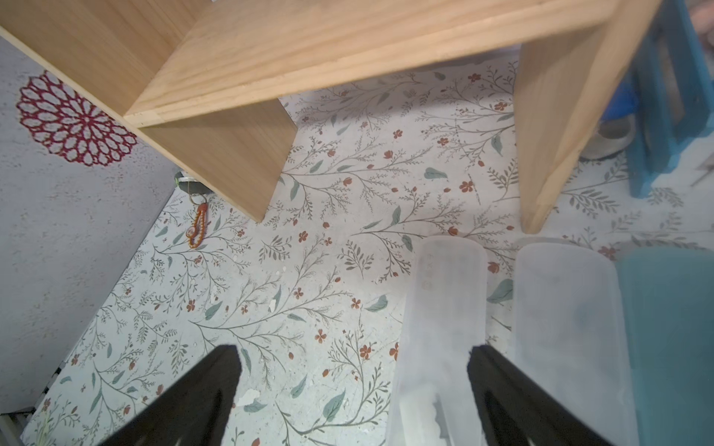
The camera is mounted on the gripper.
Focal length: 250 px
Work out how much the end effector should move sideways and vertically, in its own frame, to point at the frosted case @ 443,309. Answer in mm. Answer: right: 91 / down: 106
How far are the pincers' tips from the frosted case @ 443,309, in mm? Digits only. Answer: 191
